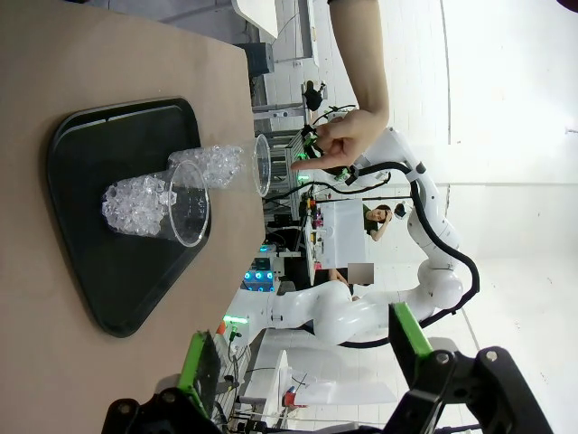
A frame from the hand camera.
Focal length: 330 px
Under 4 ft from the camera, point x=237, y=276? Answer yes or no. yes
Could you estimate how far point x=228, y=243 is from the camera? about 2.4 ft
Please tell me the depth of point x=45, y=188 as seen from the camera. about 0.8 ft
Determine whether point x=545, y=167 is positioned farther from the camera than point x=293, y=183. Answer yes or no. yes
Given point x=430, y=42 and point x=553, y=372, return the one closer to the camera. point x=553, y=372
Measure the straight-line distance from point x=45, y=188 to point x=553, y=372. about 12.0 ft
